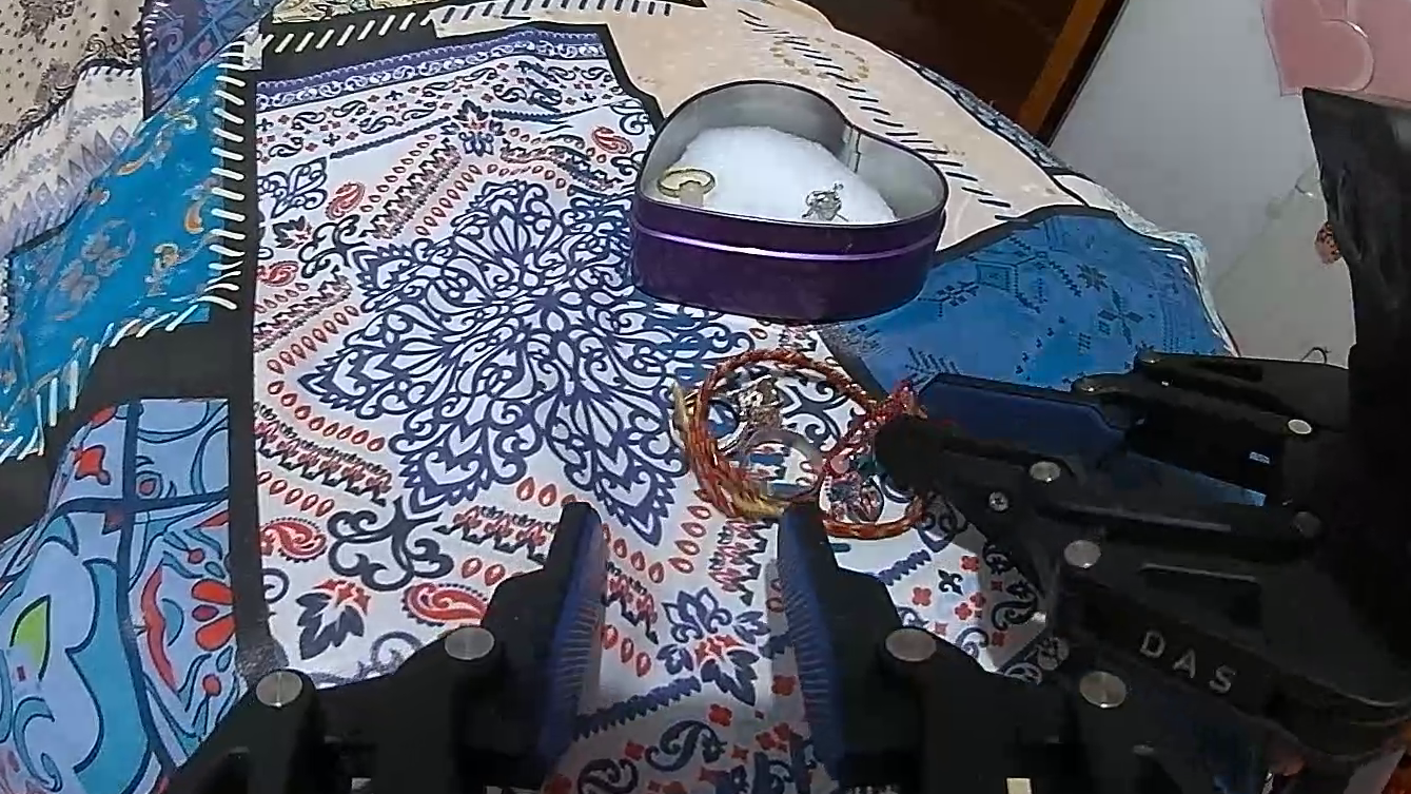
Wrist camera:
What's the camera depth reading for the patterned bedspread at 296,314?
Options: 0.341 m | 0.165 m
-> 0.165 m
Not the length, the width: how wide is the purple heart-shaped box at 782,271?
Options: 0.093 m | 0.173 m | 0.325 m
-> 0.093 m
